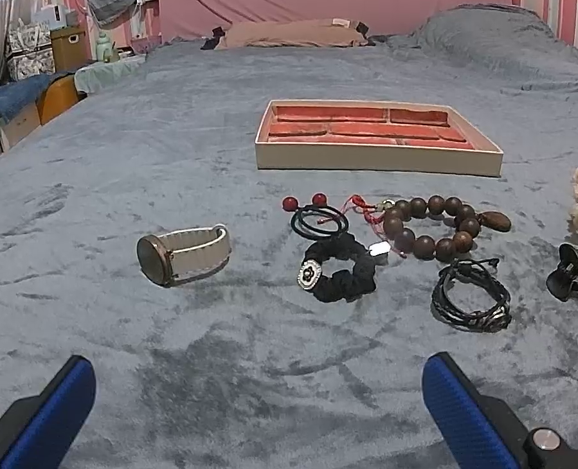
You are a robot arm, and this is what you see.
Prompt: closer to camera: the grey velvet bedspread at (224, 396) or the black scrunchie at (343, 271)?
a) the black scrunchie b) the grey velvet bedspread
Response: b

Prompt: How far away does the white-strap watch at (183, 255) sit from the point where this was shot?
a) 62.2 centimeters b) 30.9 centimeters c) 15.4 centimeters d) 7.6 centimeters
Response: b

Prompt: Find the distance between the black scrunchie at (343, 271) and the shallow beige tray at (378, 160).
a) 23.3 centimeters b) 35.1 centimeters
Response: a

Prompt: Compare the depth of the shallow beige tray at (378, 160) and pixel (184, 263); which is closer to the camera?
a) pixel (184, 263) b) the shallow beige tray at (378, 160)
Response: a

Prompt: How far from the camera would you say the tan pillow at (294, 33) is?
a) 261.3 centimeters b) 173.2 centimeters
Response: b

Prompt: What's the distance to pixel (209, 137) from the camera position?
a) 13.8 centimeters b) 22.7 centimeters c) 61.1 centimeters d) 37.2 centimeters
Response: c

